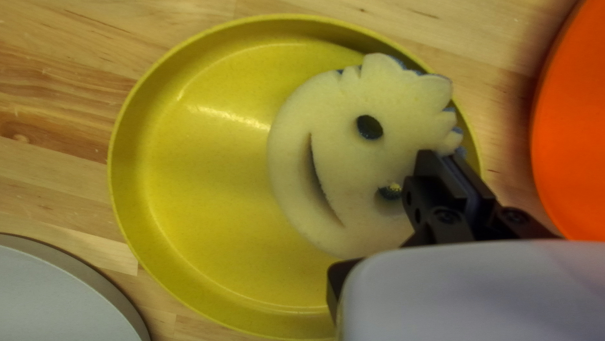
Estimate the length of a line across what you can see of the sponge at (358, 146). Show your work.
Physical size: about 10.2 cm
Edges: (309, 240), (402, 65)
Size in pixels = sqrt((402 - 309)^2 + (240 - 65)^2) = 198 px
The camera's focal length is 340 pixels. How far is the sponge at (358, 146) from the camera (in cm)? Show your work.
Depth = focal length * physical size / size in pixels = 340 * 10.2 / 198 = 17.5 cm
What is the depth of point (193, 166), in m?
0.24
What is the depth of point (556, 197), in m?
0.22
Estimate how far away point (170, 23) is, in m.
0.20
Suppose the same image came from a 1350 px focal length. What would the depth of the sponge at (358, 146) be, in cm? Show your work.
Depth = focal length * physical size / size in pixels = 1350 * 10.2 / 198 = 69.5 cm
